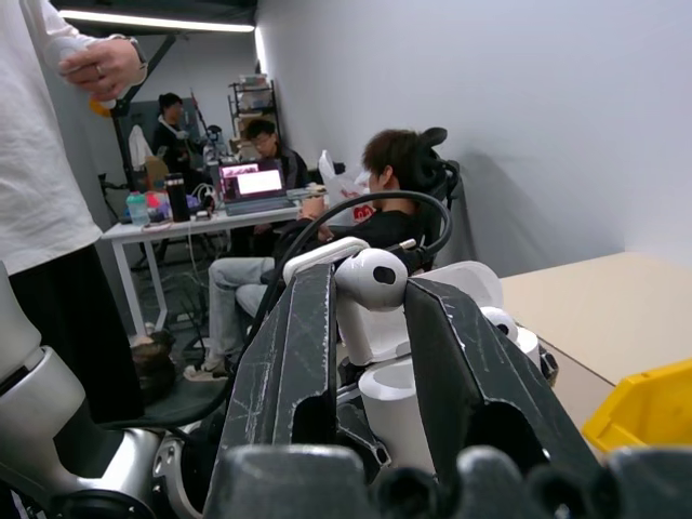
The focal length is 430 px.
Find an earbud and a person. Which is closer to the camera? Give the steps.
Earbud: pixel (372, 281), depth ≈ 9.9 cm
Person: pixel (44, 162), depth ≈ 77.9 cm
Comparison: 9.9 < 77.9
Answer: earbud
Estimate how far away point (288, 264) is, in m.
0.18
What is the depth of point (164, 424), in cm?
30.2
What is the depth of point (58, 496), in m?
0.24
